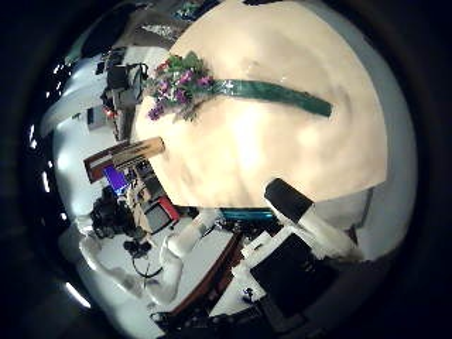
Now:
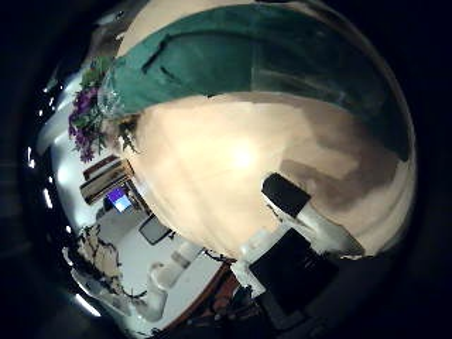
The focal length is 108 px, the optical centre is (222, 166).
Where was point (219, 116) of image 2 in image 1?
[265, 107]
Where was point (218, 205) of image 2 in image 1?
[256, 148]
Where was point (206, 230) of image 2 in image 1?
[239, 178]
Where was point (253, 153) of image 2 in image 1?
[276, 119]
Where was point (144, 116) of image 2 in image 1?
[214, 101]
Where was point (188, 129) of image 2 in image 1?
[249, 110]
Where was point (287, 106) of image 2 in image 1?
[286, 106]
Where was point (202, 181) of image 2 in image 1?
[250, 135]
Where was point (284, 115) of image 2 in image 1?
[285, 108]
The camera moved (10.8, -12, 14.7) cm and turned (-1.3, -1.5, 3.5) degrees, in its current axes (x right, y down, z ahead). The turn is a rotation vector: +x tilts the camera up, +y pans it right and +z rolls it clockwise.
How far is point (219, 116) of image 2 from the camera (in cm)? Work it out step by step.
In image 1: (265, 107)
Lens distortion: too large to triangulate
Depth: about 8.7 cm
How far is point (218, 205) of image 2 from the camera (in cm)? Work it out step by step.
In image 1: (256, 148)
Lens distortion: small
With the camera's turn undone = (256, 148) rotated by (1.3, 1.5, -3.5) degrees = (258, 143)
Parallax in y = 143 - 205 = -62 px
Pixels from centre = 143 - 166 = -23 px
Depth = (focal length * move down - pixels from centre * move ahead) / parallax = (108 * (-12) - (-23) * 14.7) / (-62) = (-1296 - (-338.1)) / (-62) = -957.9 / (-62) = 15.4 cm
